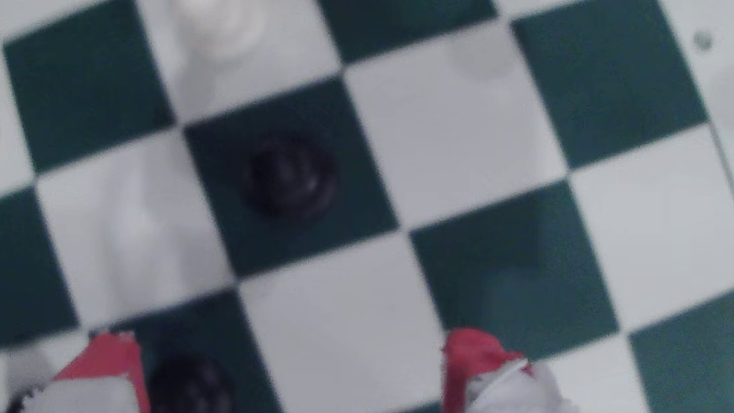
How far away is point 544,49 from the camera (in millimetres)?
172

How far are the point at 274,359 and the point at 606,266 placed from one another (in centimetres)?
7.3

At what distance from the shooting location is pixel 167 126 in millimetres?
173

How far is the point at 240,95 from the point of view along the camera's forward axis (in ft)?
0.57

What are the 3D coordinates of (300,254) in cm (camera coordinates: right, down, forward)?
(-1.4, 1.0, 17.1)

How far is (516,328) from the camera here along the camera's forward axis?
6.67 inches

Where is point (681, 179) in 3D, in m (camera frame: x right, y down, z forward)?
(0.070, -0.006, 0.170)

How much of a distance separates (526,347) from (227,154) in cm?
7.6

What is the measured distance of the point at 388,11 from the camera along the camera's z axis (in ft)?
0.57

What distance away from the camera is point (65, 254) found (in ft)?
0.56

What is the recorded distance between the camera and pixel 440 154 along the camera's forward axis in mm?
172

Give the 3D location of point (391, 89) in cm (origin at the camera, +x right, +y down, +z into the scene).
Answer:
(0.5, -2.5, 17.2)

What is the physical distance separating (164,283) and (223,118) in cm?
3.8

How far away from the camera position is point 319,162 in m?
0.15

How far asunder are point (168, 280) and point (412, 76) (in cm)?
6.8

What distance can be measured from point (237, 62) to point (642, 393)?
11.5 cm

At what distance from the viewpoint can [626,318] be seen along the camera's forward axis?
16.9 centimetres

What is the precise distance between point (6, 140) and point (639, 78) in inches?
5.70
